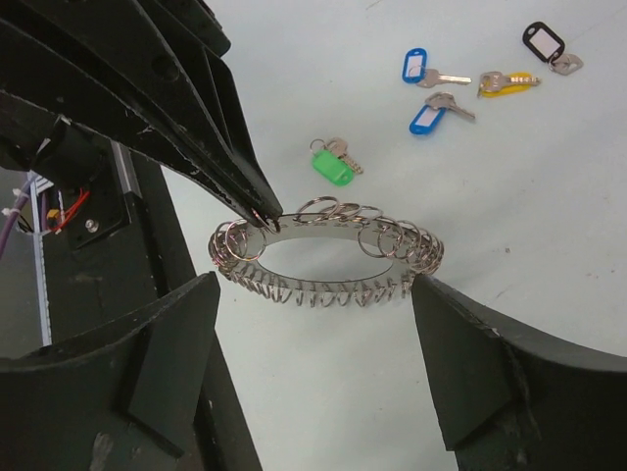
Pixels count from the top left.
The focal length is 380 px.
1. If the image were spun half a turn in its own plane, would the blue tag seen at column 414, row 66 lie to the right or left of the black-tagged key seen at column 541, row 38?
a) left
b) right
b
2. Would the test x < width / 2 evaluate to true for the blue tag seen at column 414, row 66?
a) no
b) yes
a
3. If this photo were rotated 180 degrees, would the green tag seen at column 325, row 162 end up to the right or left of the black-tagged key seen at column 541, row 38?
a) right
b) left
a
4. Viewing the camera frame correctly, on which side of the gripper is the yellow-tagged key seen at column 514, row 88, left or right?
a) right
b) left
a
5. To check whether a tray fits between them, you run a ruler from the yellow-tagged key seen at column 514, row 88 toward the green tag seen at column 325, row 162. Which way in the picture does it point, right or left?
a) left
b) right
a
